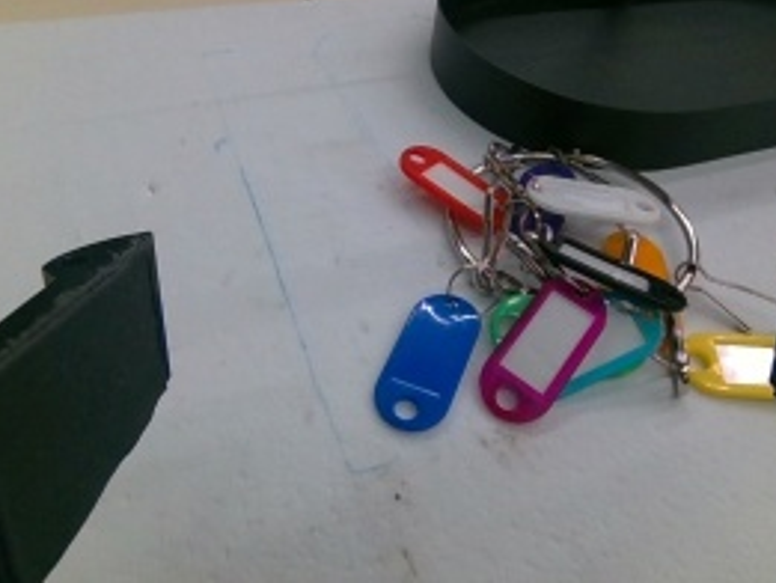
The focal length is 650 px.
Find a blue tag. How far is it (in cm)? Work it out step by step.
Pixel: (420, 382)
Edges: (396, 348), (458, 377)
Size in the image = √((458 - 396)² + (377 - 348)²) = 68 px
Actual size ≈ 2.0 cm
Depth = focal length × actual size / size in the image = 650 × 2.0 / 68 = 19.1 cm
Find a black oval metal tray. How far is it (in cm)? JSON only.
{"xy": [664, 55], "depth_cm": 34.3}
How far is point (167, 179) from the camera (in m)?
0.239
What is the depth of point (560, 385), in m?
0.182
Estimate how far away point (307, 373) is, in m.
0.187
